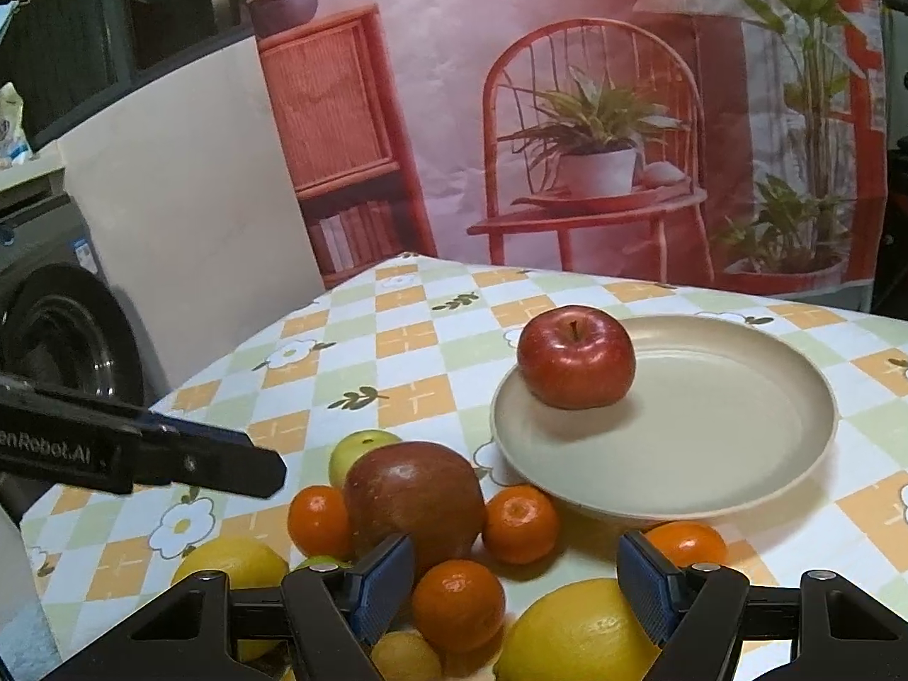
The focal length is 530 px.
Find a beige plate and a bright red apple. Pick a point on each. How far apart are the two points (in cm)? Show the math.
Beige plate: at (738, 419), depth: about 29.4 cm
Bright red apple: at (576, 357), depth: about 29.4 cm
Difference across the image: about 10.3 cm
Depth difference = 29.4 - 29.4 = 0.0 cm
Distance = sqrt(difference across the image^2 + depth difference^2) = sqrt(10.3^2 + 0.0^2) = 10.3 cm
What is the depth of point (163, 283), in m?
1.10
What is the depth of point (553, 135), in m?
0.83
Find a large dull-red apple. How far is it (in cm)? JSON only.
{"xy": [416, 490], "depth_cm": 20.9}
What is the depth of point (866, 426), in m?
0.27
